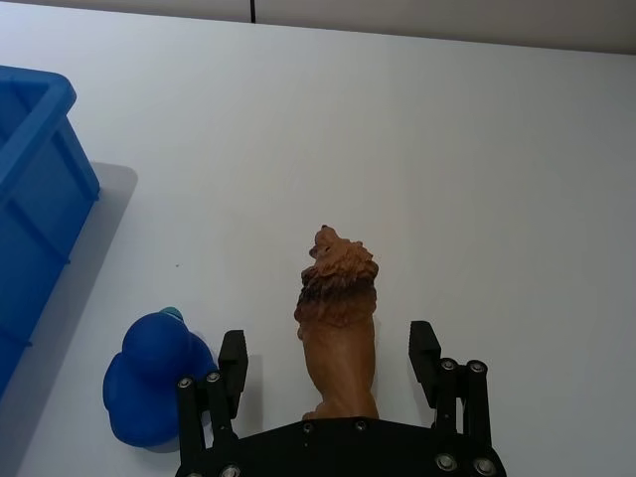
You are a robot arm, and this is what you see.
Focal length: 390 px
I need the actual distance from the spot at pixel 74,48 to the brown-orange doll at 339,327, not the on-screen one. (in mm) Leave out the unit. 353
I need the actual distance from the spot at pixel 61,365 to the spot at pixel 231,238, not the on-screen one. (in mm) Leave out the unit. 106
I need the actual distance from the spot at pixel 343,357 to the spot at pixel 536,32, not the on-screen one. (in mm) Leave out the unit. 418
I need the actual distance from the spot at pixel 475,394 to the spot at pixel 258,350, not the on-screen one. (in mm) Leave out the unit. 104
What's farther from the viewpoint: the brown-orange doll at 339,327 or the spot at pixel 258,350? spot at pixel 258,350
